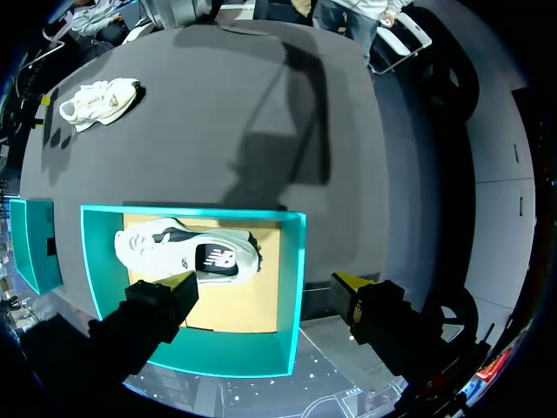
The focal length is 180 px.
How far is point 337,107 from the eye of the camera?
0.39 meters

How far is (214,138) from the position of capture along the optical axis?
35.4 centimetres

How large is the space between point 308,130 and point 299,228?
24.9 centimetres

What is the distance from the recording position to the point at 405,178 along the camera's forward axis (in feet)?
4.09

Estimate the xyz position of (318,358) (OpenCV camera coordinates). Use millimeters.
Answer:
(137, 430, 381)

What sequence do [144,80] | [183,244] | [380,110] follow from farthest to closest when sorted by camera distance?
[380,110]
[144,80]
[183,244]

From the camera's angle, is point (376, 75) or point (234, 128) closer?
point (234, 128)

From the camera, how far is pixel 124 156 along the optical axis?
0.33 m

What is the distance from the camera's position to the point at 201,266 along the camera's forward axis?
0.972 feet

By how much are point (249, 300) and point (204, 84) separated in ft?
1.66

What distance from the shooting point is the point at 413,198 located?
1257 mm

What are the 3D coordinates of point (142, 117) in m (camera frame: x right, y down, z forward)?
(-0.316, -0.222, 0.331)

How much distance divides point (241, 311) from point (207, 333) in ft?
0.33

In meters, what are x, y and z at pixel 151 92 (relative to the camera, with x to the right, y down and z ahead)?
(-0.307, -0.296, 0.332)

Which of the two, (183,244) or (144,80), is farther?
(144,80)

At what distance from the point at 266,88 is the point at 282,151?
165 millimetres

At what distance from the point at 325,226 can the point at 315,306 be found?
190 mm

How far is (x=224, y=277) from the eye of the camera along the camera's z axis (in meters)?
0.27

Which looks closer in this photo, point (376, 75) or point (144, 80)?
point (144, 80)

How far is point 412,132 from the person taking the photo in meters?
1.27

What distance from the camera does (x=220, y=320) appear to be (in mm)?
344

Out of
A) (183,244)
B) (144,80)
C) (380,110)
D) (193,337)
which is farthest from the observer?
(380,110)

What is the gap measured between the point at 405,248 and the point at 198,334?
5.273ft
